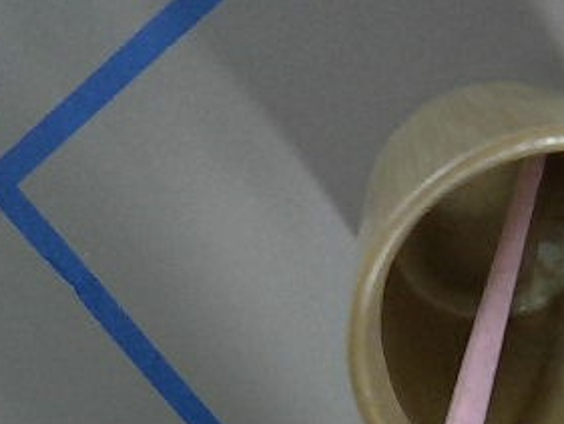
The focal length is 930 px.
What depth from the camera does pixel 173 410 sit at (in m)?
0.320

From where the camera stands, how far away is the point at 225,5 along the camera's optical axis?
0.289 meters

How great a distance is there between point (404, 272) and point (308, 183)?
0.136 feet

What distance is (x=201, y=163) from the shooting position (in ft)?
0.986

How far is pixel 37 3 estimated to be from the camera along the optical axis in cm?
29.5

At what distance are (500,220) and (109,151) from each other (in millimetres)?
126

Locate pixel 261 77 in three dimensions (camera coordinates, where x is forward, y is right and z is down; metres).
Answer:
(0.293, -0.006, -0.042)

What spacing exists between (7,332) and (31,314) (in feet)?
0.038

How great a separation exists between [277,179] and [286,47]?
0.041m

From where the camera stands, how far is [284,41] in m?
0.290

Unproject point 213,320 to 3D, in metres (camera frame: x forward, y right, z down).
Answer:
(0.312, -0.023, 0.037)

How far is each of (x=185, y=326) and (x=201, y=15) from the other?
0.102 m

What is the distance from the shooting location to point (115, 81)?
0.298 m

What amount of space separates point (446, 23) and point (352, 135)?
43 millimetres

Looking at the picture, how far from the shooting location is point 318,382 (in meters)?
0.313

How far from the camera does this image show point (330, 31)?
28.8 cm

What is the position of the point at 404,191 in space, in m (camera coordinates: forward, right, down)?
(0.178, 0.023, -0.004)

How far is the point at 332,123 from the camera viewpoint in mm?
294
